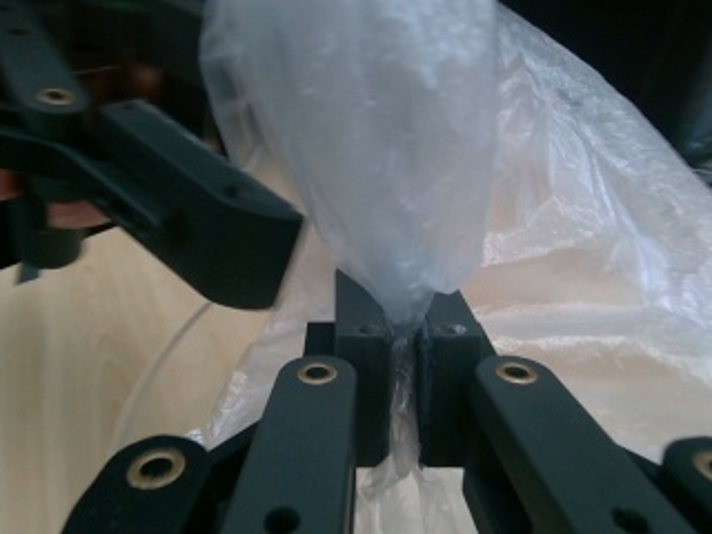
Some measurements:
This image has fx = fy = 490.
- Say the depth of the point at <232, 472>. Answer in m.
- Approximately 0.066 meters.
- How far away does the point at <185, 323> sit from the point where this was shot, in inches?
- Close to 14.7 inches.
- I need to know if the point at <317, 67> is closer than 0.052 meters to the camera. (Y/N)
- N
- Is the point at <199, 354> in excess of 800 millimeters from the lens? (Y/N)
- N
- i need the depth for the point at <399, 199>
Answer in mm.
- Approximately 99 millimeters.
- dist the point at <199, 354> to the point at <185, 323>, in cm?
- My estimate is 3.5 centimeters.
